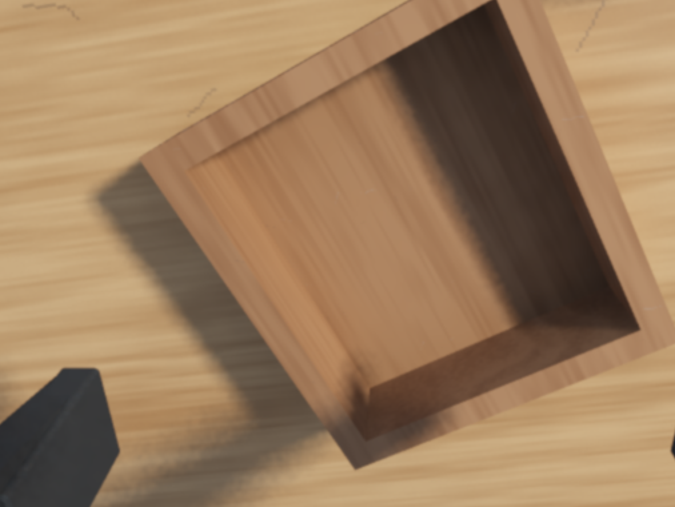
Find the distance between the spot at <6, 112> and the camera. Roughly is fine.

~161 millimeters

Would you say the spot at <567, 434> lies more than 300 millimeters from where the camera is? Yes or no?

No

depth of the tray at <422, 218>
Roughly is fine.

~158 millimeters

